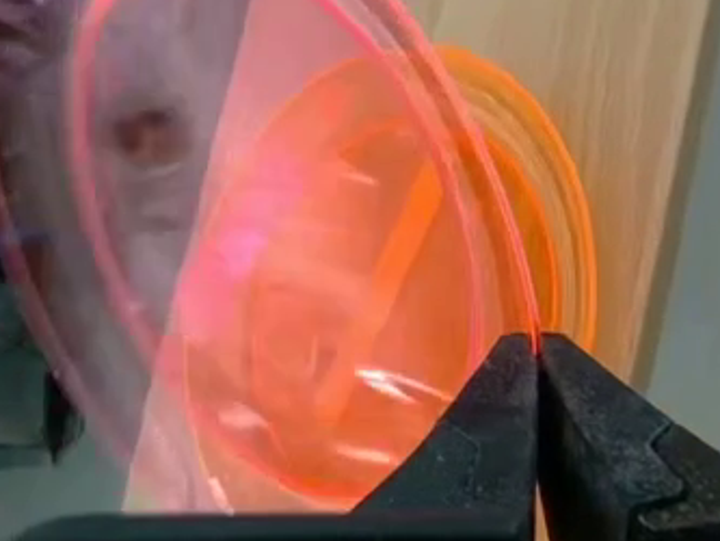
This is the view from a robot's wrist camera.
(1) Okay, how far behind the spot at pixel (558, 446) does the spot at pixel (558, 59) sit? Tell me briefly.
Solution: Around 101 millimetres deeper.
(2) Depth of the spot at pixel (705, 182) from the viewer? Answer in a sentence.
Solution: I'd estimate 291 millimetres.
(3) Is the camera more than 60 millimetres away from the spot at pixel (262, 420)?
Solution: yes
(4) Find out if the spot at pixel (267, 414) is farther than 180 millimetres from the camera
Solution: no
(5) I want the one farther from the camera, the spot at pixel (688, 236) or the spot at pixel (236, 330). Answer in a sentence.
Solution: The more distant is the spot at pixel (688, 236).
